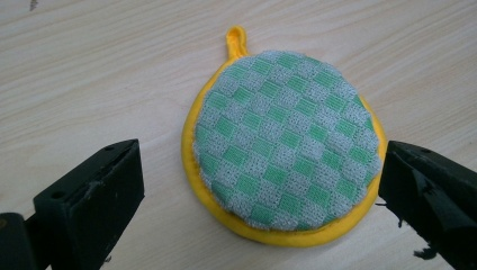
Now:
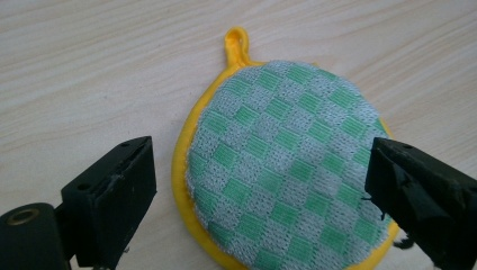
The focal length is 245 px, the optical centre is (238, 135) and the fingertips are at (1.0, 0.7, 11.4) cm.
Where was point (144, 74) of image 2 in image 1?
[158, 68]
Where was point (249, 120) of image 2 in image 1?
[245, 99]
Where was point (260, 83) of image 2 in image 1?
[254, 69]
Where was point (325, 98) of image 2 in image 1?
[310, 79]
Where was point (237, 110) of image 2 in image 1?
[235, 90]
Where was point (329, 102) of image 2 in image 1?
[313, 83]
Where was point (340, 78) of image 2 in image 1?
[323, 63]
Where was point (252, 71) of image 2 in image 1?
[248, 59]
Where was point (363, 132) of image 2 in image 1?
[344, 106]
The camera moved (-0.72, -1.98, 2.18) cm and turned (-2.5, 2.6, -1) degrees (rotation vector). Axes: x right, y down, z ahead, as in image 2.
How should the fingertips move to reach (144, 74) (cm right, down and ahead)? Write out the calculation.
Match in image 1: (158, 68)
Lens distortion: small
With the camera's turn undone = (158, 68) rotated by (2.5, -2.6, 1) degrees = (146, 54)
Shift in y = 54 - 74 = -20 px
Pixels from centre = 54 - 135 = -81 px
Depth = (focal length * move down - pixels from centre * move ahead) / shift = (245 * (-1.98) - (-81) * 2.18) / (-20) = (-485.1 - (-176.58)) / (-20) = -308.52 / (-20) = 15.4 cm
Right of the camera = (x - centre x) * depth / focal length = (144 - 238) * 15.4 / 245 = -5.9 cm
Down from the camera = (y - centre y) * depth / focal length = (74 - 135) * 15.4 / 245 = -3.8 cm
Offset = (right, down, depth) - fingertips = (-5.9, -3.8, 15.4) - (1.0, 0.7, 11.4) = (-6.9, -4.5, 4.0) cm
If I closed now, would that point be between the fingertips? no
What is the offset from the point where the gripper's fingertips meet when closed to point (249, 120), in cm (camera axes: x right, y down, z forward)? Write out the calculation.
Match in image 1: (245, 99)
Lens distortion: small
With the camera's turn undone = (245, 99) rotated by (2.5, -2.6, 1) degrees = (235, 88)
Shift in y = 88 - 120 = -32 px
Pixels from centre = 88 - 135 = -47 px
Depth = (focal length * move down - pixels from centre * move ahead) / shift = (245 * (-1.98) - (-47) * 2.18) / (-32) = (-485.1 - (-102.46)) / (-32) = -382.64 / (-32) = 12.0 cm
Right of the camera = (x - centre x) * depth / focal length = (249 - 238) * 12.0 / 245 = 0.5 cm
Down from the camera = (y - centre y) * depth / focal length = (120 - 135) * 12.0 / 245 = -0.7 cm
Offset = (right, down, depth) - fingertips = (0.5, -0.7, 12.0) - (1.0, 0.7, 11.4) = (-0.5, -1.4, 0.6) cm
If I closed now, would that point be between the fingertips? maybe
